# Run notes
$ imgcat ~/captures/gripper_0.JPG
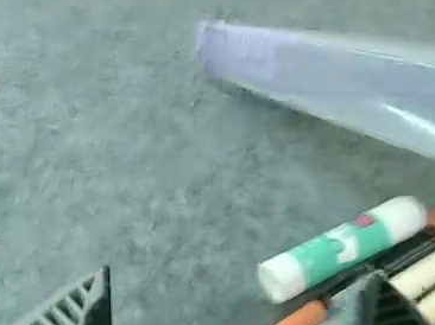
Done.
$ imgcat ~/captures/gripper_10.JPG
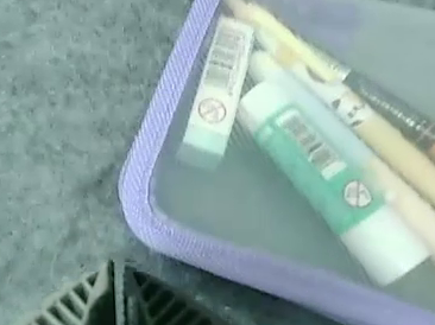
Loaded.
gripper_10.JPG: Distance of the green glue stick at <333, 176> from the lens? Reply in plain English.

Maybe 7.7 inches.

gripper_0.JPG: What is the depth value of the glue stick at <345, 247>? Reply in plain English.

Roughly 9.5 inches from the viewpoint.

